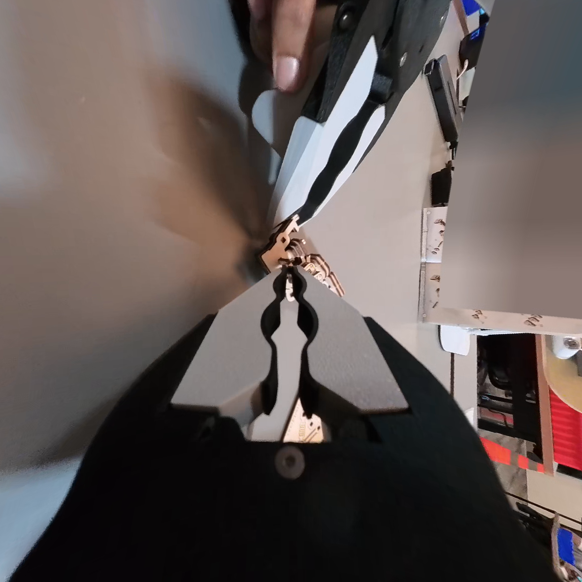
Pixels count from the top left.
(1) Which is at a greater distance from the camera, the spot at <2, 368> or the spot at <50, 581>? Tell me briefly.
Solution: It's the spot at <2, 368>.
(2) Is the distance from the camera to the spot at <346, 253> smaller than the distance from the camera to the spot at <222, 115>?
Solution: No.
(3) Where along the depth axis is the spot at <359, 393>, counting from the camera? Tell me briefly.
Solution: The spot at <359, 393> sits about 6.7 centimeters away.
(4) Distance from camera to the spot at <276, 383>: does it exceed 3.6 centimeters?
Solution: Yes.
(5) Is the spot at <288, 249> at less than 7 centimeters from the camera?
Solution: No.
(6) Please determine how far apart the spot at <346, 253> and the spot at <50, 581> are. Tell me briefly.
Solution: They're about 23.9 centimeters apart.
